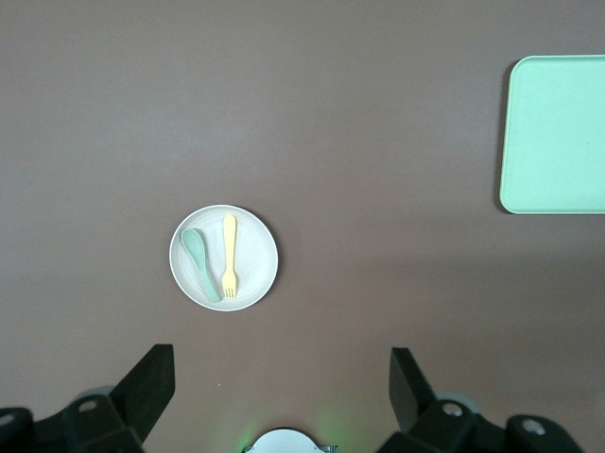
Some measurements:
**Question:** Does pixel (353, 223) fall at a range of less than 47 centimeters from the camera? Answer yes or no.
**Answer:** no

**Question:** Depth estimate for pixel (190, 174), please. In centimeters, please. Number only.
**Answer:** 66.0

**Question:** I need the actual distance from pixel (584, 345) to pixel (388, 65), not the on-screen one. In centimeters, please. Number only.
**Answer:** 63.9

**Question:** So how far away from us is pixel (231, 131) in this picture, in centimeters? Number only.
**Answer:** 64.6

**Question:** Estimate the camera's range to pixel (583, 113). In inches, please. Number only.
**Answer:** 24.2

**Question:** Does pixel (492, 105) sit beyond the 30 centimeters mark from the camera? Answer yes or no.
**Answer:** yes

